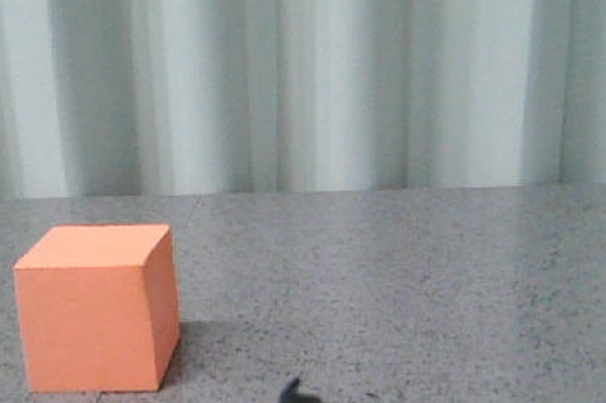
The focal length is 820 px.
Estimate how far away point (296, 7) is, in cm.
67.1
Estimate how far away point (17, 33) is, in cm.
68.1
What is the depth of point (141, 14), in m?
0.69
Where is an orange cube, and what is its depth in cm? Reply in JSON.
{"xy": [93, 286], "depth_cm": 36.2}
